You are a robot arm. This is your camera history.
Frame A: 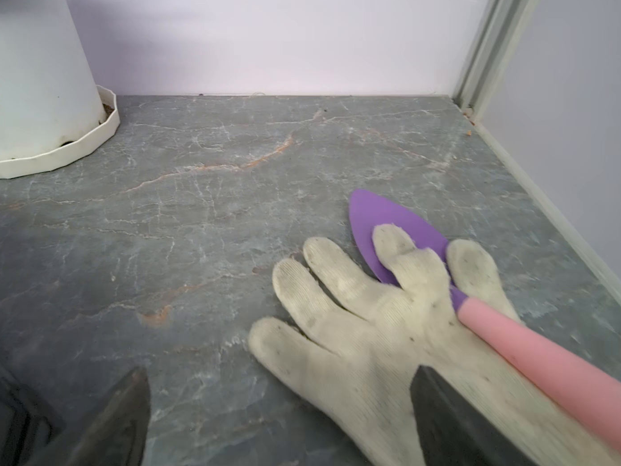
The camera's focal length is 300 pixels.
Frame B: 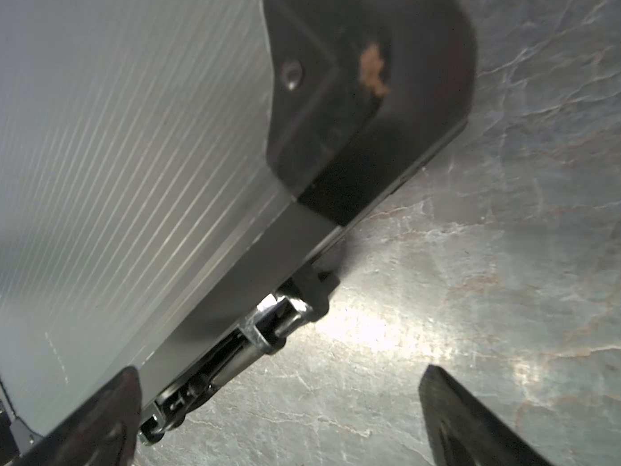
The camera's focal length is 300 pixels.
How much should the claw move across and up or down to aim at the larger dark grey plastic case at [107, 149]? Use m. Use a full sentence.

The offset is 0.062 meters to the left and 0.060 meters up.

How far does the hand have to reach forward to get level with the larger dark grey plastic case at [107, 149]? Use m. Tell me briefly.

Roughly 0.043 meters.

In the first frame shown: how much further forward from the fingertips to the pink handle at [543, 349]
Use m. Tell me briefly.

I'd say 0.048 meters.

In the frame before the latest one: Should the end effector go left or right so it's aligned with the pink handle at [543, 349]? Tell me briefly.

I'm going with right.

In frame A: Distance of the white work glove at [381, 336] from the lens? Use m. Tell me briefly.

Close to 0.167 meters.

